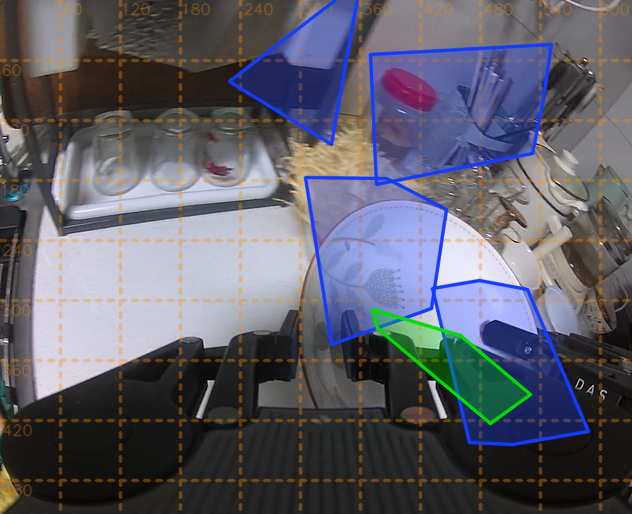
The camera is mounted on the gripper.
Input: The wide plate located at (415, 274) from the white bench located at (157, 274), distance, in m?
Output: Estimated: 0.255 meters.
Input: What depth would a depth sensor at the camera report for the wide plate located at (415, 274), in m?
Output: It's 0.210 meters away.
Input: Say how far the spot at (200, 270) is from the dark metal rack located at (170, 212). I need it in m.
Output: I'd say 0.079 meters.
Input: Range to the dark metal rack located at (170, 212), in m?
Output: Its depth is about 0.351 meters.
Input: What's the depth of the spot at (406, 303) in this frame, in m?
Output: Approximately 0.204 meters.
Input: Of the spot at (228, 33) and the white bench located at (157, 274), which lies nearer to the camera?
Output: The spot at (228, 33).
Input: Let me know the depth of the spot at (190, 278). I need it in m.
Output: I'd estimate 0.329 meters.
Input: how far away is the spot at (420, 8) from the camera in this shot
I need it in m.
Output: Around 0.366 meters.
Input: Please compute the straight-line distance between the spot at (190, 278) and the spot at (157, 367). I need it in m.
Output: It's about 0.262 meters.
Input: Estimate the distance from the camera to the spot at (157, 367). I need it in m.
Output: Its depth is about 0.082 meters.
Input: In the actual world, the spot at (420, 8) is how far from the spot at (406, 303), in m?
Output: I get 0.440 meters.
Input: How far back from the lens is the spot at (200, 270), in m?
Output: That's 0.339 meters.
